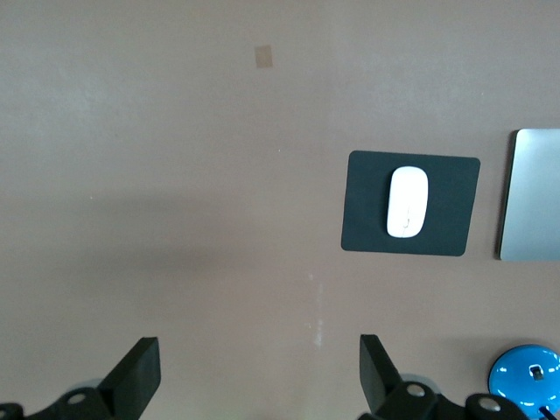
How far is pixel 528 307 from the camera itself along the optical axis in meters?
0.581

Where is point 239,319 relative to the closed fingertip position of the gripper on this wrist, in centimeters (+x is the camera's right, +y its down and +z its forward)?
(-6.5, 12.1, 42.1)

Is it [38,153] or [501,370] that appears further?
[501,370]

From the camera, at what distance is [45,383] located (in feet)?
2.010

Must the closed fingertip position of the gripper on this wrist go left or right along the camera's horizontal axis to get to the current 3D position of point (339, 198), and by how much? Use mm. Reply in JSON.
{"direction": "right", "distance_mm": 100}

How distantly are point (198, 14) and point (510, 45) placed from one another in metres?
0.454

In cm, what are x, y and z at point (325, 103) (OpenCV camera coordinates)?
(6.5, -16.5, 50.7)

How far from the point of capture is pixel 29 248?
21.92 inches

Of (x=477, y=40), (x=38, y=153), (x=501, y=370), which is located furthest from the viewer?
(x=501, y=370)

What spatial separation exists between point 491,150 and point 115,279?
64.2 centimetres

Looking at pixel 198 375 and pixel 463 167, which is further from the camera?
pixel 198 375

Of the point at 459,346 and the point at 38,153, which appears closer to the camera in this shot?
the point at 38,153

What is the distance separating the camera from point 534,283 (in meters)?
0.571

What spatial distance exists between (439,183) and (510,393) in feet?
1.311

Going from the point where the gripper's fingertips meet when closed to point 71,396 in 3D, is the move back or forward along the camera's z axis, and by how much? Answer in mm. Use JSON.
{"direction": "back", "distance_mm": 62}

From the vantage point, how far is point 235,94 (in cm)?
50.3

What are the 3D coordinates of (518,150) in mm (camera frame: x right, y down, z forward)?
(363, -97, 517)

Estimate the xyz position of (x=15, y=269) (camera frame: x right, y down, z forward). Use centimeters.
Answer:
(-44.9, 9.3, 56.4)

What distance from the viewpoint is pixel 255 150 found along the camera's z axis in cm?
52.2

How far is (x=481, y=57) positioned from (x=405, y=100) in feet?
0.405

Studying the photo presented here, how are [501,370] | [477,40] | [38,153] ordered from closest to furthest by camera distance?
[477,40] < [38,153] < [501,370]

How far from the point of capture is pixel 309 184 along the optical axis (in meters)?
0.533

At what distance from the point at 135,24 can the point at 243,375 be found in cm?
59.5

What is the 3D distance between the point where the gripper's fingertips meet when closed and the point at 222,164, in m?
0.396

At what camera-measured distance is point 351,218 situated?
546mm

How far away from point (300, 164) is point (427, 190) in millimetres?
199

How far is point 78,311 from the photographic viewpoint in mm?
582
